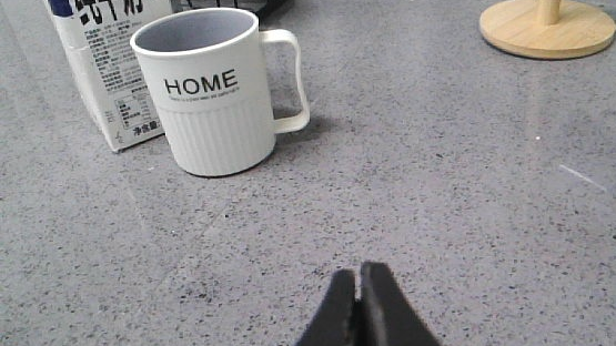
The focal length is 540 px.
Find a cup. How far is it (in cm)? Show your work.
Pixel: (216, 93)
Opposite edges: (201, 9), (259, 162)
Span in the image = sqrt((259 - 201)^2 + (162 - 9)^2) = 164 px
True span ≈ 11.1 cm
Depth = focal length * true span / span in the image = 540 * 11.1 / 164 = 36.5 cm
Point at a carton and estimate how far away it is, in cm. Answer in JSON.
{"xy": [101, 28], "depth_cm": 36.3}
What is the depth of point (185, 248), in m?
0.316
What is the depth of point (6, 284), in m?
0.303
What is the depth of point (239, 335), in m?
0.262
